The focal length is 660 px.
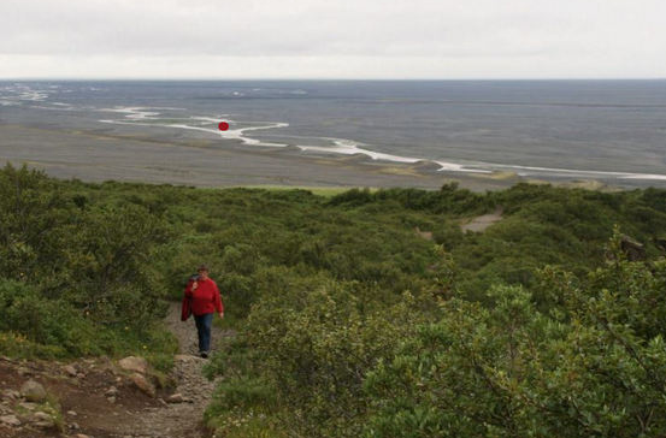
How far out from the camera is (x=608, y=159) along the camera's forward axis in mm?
74890

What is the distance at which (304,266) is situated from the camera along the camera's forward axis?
21965 millimetres

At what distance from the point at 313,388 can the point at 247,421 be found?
1463 mm

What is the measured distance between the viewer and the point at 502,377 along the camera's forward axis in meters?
3.93

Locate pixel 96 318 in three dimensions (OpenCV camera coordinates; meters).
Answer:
(-4.54, 1.91, 12.48)

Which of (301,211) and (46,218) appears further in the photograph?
(301,211)

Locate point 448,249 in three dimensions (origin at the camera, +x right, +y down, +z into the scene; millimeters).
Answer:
(4955, 1305, 28784)

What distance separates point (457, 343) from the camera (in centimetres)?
443

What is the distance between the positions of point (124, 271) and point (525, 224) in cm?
2374

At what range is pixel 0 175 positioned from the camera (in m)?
14.2

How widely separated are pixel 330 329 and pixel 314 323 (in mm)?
331

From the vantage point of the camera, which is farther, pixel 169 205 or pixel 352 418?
pixel 169 205

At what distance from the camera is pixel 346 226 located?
31.1m

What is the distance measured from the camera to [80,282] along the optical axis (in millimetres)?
12921

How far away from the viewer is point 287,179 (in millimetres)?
60589

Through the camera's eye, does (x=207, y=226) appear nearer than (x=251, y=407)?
No

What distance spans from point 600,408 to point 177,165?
218 ft

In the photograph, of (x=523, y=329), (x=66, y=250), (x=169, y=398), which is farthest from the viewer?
(x=66, y=250)

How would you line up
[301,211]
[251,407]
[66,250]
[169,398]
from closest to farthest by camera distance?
[251,407] < [169,398] < [66,250] < [301,211]

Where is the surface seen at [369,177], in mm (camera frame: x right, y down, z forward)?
(3393, -3974, 62654)

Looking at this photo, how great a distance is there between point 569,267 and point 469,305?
21.8m

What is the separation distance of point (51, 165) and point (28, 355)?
58.3 meters

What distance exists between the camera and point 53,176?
5428cm
